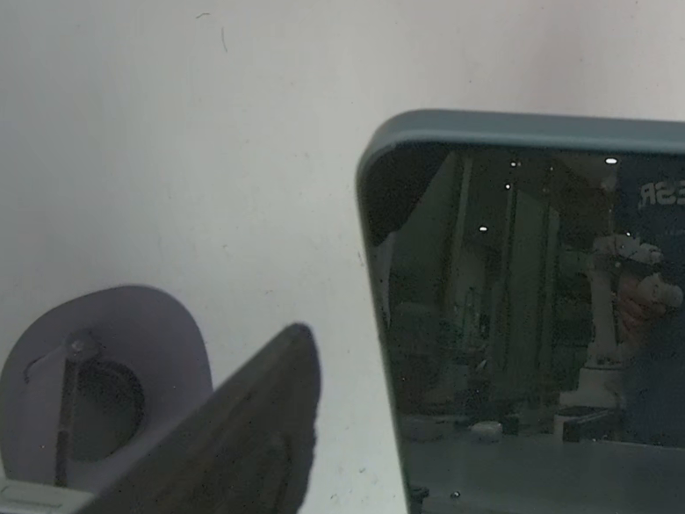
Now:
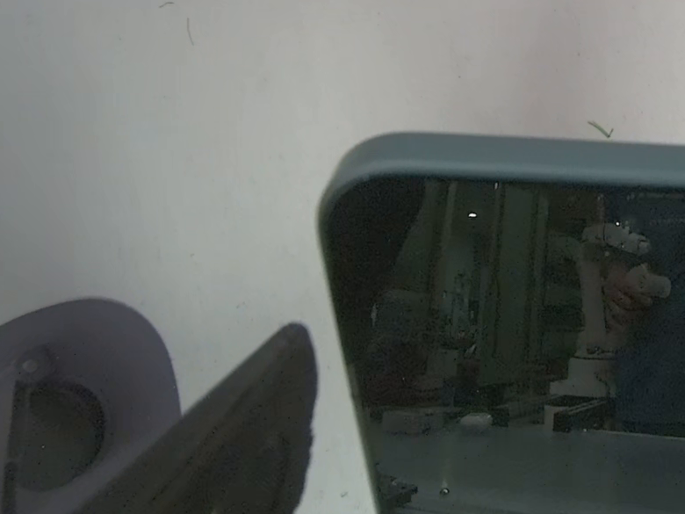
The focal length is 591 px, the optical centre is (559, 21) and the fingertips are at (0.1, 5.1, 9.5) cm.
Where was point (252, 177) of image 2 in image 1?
[279, 173]
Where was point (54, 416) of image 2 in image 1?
[99, 394]
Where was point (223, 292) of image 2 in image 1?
[253, 280]
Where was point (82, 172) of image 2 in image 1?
[124, 169]
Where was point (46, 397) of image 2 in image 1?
[92, 376]
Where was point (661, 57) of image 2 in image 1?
[658, 62]
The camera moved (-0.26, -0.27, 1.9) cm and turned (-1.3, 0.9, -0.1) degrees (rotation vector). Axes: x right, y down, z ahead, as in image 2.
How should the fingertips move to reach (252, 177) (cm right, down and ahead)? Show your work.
Same point in image 1: (279, 173)
Lens distortion: small
Corrected for the turn = (279, 173) rotated by (1.3, -0.9, 0.1) degrees = (269, 159)
Disparity in y = 159 - 177 = -18 px
Pixels from centre = 159 - 21 = 138 px
Depth = (focal length · move down - pixels from centre · move ahead) / disparity = (591 · (-0.27) - 138 · 1.9) / (-18) = (-159.57 - 262.2) / (-18) = -421.77 / (-18) = 23.4 cm
Right of the camera ≈ -12.3 cm
Down from the camera ≈ 5.8 cm
From the fingertips = (right, down, depth) - fingertips = (-12.3, 5.8, 23.4) - (0.1, 5.1, 9.5) = (-12.4, 0.7, 13.9) cm
If I closed now, would that point be between the fingertips? no
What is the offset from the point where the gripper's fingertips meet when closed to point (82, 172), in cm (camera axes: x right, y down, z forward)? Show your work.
Same point in image 1: (124, 169)
Lens distortion: small
Corrected for the turn = (124, 169) rotated by (1.3, -0.9, 0.1) degrees = (112, 156)
Disparity in x = 112 - 82 = 30 px
Pixels from centre = 112 - 559 = -447 px
Depth = (focal length · move right - pixels from centre · move ahead) / disparity = (591 · (-0.26) - (-447) · 1.9) / 30 = (-153.66 - (-849.3)) / 30 = 695.64 / 30 = 23.2 cm
Right of the camera ≈ -18.9 cm
Down from the camera ≈ 5.5 cm
From the fingertips = (right, down, depth) - fingertips = (-18.9, 5.5, 23.2) - (0.1, 5.1, 9.5) = (-19.0, 0.4, 13.7) cm
If I closed now, would that point be between the fingertips? no
